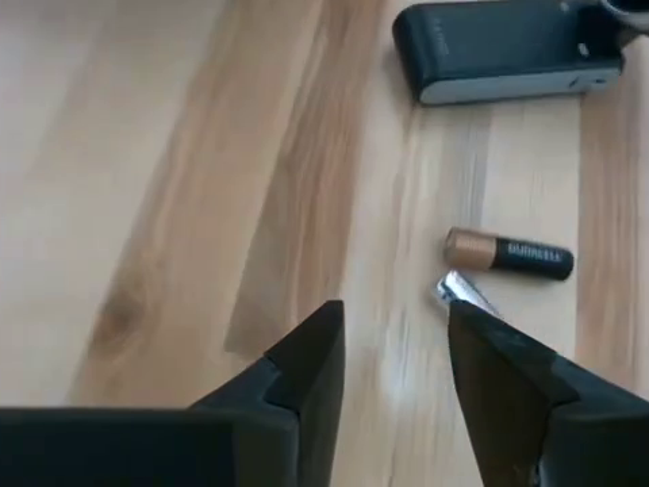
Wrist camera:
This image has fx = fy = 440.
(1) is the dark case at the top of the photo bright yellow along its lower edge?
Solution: no, that edge is grey
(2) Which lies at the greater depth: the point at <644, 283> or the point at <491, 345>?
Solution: the point at <644, 283>
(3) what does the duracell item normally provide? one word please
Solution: power
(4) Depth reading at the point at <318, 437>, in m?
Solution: about 0.074 m
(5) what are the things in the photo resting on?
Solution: they're on a wooden surface with light and darker brown planks.
